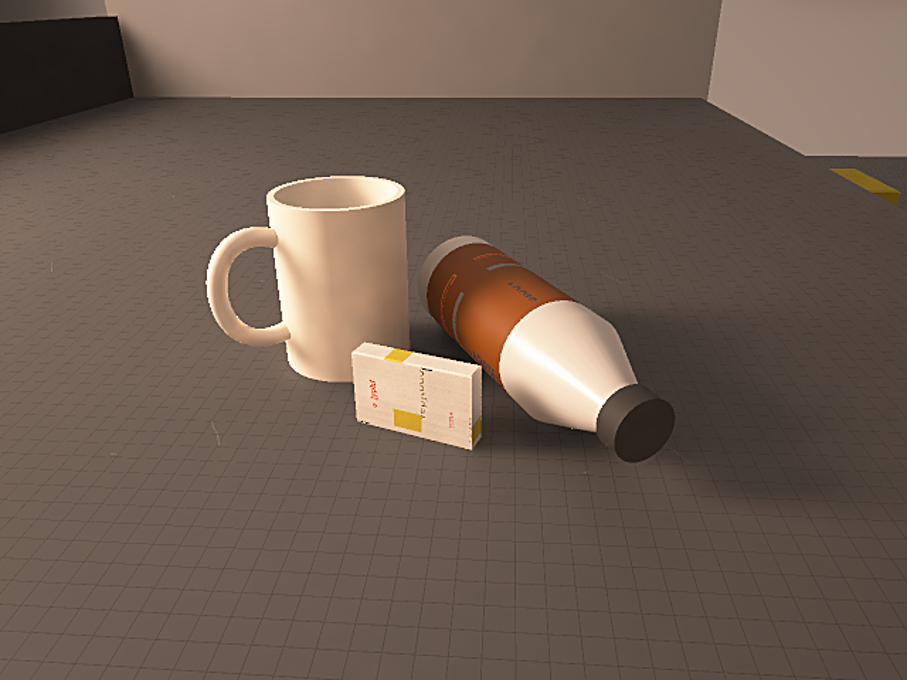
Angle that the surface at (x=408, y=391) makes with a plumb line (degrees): 0 degrees
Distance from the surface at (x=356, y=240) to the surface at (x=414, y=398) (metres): 0.09 m
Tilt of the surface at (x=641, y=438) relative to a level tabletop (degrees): 90 degrees
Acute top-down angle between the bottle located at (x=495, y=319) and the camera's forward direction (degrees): 23 degrees
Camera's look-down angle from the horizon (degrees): 27 degrees
